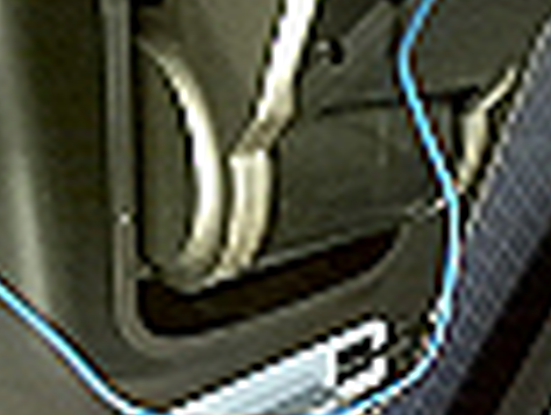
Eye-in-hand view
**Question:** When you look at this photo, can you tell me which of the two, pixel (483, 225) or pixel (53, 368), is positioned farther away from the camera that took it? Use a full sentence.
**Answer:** In this photo, of pixel (483, 225) and pixel (53, 368), the more distant one is pixel (483, 225).

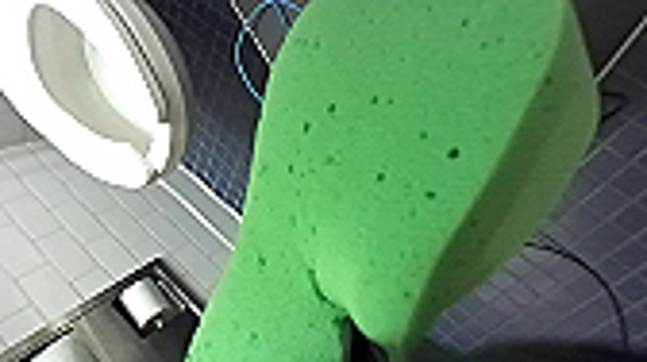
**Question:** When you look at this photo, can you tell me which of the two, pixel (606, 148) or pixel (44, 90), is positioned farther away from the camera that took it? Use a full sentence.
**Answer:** In this photo, of pixel (606, 148) and pixel (44, 90), the more distant one is pixel (44, 90).

